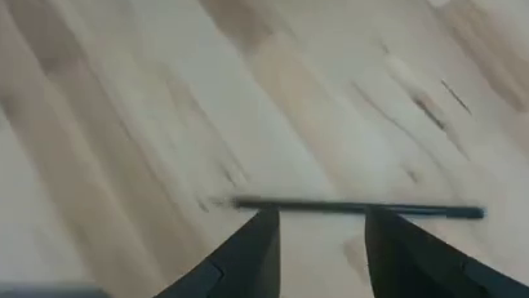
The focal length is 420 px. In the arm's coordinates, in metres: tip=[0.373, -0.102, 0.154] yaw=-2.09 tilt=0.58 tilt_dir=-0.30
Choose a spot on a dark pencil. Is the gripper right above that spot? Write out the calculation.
Dark pencil: at (466, 212)
Where the gripper would land: (335, 228)
Error right in the image: about 0.083 m
Error up in the image: about 0.010 m
Image right, in the arm's axes = (cos(yaw), sin(yaw)) = (cos(-2.09), sin(-2.09)) = (-0.496, -0.868)
Image up, in the arm's axes = (-sin(yaw), cos(yaw)) = (0.868, -0.496)
Move = error right * image right + error up * image up = 0.083 * (-0.496, -0.868) + 0.010 * (0.868, -0.496) = (-0.032, -0.077) m
Target = tip + move = (0.373, -0.102) + (-0.032, -0.077) = (0.341, -0.179) m
Length of the move = sqrt((-0.032)^2 + (-0.077)^2) = 0.083 m
Lined up (within 0.02 m)? 0.083 >= 0.02, so no
